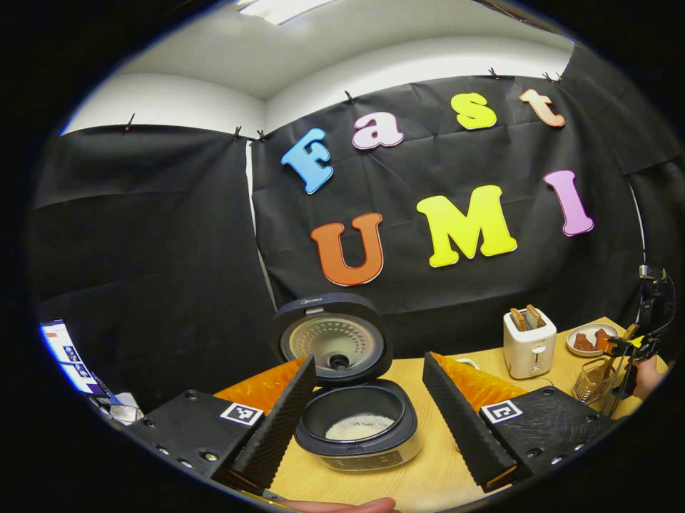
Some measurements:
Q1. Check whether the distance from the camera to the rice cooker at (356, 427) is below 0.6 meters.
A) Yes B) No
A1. A

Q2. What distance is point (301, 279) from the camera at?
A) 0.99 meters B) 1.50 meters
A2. A

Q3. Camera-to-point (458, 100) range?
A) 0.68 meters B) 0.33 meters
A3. A

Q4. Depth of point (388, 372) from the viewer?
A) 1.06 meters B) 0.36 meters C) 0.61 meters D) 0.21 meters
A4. C

